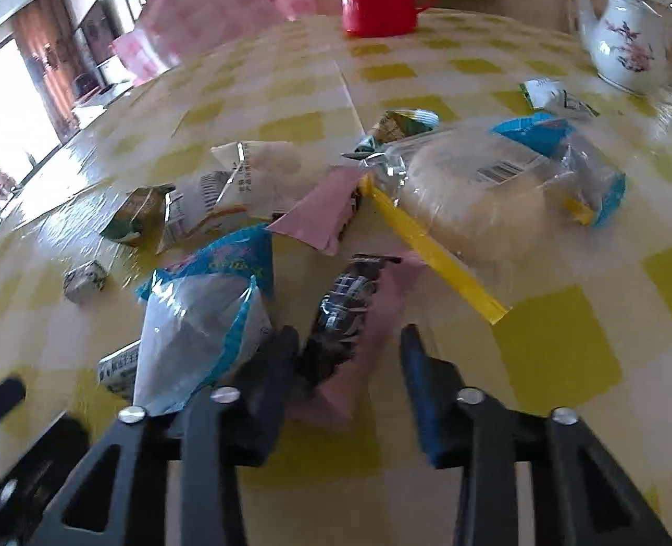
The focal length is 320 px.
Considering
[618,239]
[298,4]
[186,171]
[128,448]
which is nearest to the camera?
[128,448]

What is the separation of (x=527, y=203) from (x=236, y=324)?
126 mm

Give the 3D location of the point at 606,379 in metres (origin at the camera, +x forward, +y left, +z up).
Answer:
(0.098, -0.118, -0.050)

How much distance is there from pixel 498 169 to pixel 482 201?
24mm

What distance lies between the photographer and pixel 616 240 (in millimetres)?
137

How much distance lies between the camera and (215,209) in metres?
0.170

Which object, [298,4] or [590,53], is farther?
[298,4]

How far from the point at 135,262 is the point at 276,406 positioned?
170 millimetres

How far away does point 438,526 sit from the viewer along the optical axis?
8.5cm

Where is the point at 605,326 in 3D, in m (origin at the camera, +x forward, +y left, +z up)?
(0.112, -0.129, -0.028)

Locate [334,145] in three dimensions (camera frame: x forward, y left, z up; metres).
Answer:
(0.230, 0.002, 0.096)

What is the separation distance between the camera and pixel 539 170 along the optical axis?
0.126m

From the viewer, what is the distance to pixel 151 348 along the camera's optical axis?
10.3 cm

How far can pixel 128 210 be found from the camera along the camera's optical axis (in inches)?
7.63

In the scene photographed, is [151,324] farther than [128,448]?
Yes

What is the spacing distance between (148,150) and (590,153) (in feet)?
1.342

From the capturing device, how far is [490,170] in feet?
0.418

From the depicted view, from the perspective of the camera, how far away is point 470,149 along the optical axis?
0.138 m

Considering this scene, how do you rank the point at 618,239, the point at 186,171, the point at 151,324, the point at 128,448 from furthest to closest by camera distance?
the point at 186,171, the point at 618,239, the point at 151,324, the point at 128,448

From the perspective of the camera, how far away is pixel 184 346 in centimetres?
10.2

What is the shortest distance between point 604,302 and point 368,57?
0.402 m

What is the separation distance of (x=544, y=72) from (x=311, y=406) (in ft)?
1.483

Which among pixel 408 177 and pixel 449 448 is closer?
pixel 449 448
